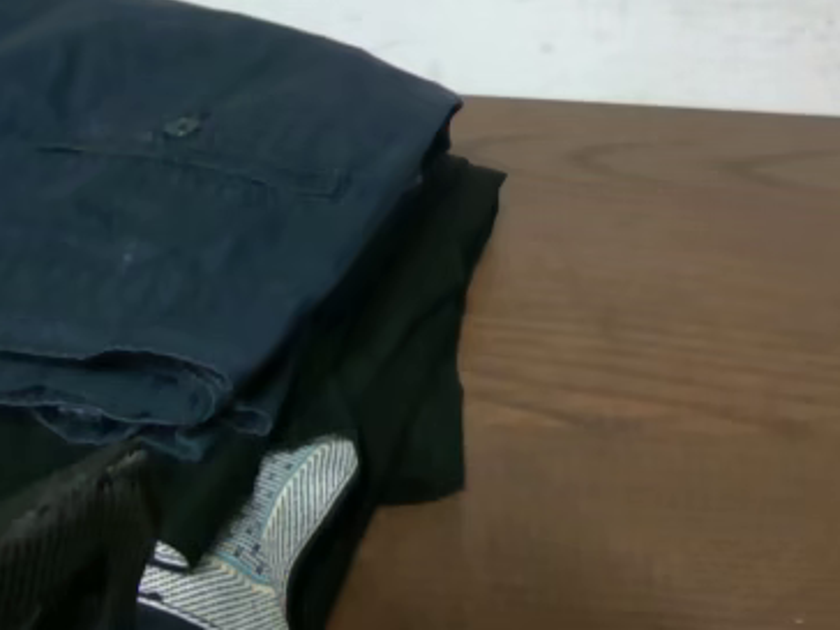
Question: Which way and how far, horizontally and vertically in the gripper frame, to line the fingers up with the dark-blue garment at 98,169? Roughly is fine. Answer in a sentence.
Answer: Move the gripper 15 cm to the left and 3 cm down.

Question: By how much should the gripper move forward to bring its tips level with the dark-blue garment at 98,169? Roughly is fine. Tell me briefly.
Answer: Looks like 18 cm.

